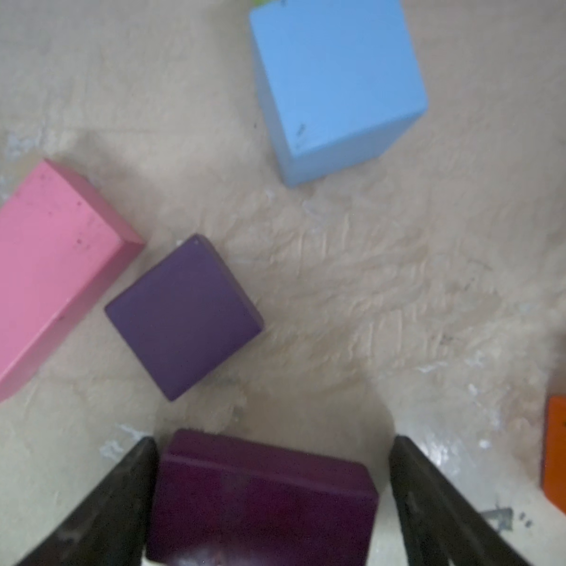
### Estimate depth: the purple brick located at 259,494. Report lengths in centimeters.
8

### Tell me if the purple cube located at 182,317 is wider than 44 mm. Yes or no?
no

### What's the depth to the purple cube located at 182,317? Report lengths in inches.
3

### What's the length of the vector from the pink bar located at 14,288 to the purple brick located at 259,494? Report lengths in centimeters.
8

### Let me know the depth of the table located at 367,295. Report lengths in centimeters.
10

